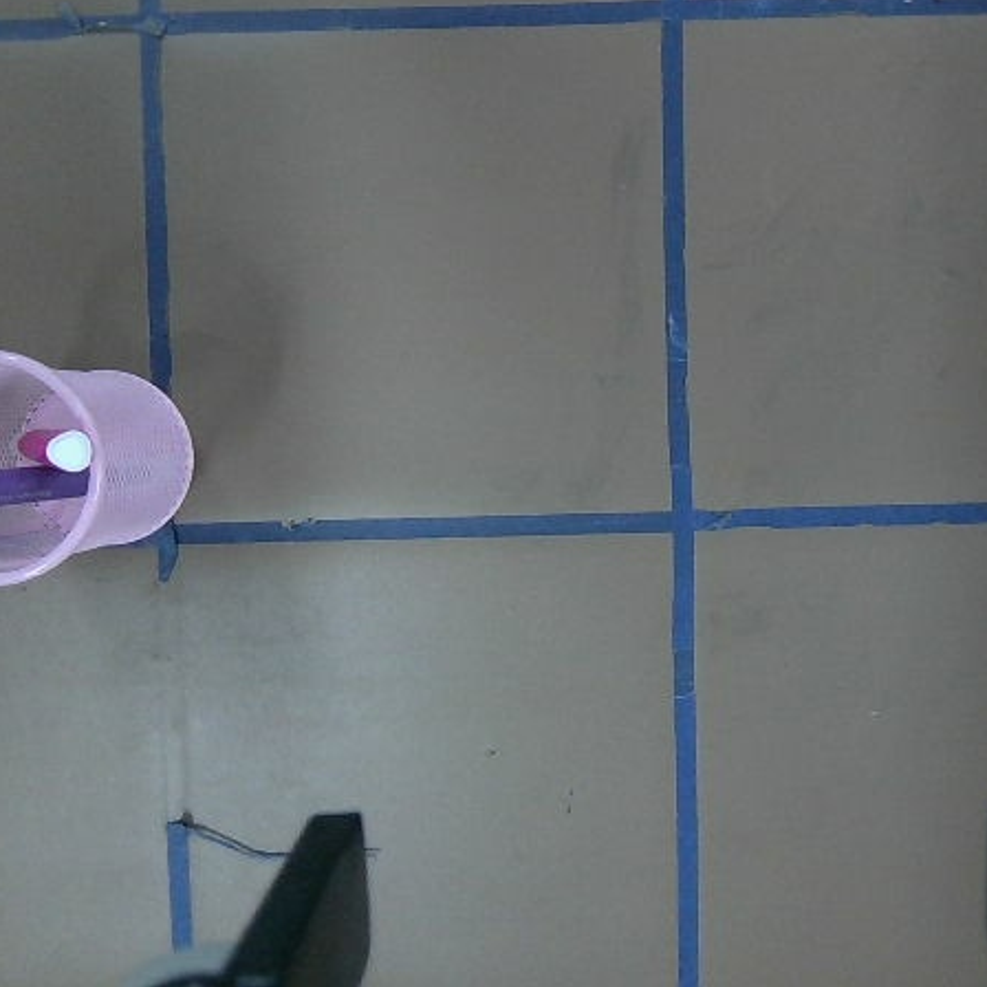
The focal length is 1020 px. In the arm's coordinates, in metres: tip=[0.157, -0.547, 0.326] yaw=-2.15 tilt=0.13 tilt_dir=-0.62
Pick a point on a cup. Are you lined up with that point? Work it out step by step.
Cup: pixel (128, 472)
Where the gripper would land: (621, 592)
Offset right in the image ≈ -0.198 m
Offset up in the image ≈ 0.062 m
Image right, in the arm's axes = (cos(yaw), sin(yaw)) = (cos(-2.15), sin(-2.15)) = (-0.547, -0.837)
Image up, in the arm's axes = (-sin(yaw), cos(yaw)) = (0.837, -0.547)
Move = offset right * image right + offset up * image up = -0.198 * (-0.547, -0.837) + 0.062 * (0.837, -0.547) = (0.160, 0.132) m
Target = tip + move = (0.157, -0.547) + (0.160, 0.132) = (0.317, -0.415) m
Distance to move = sqrt(0.160^2 + 0.132^2) = 0.207 m
Lined up (within 0.02 m)? 0.207 >= 0.02, so no
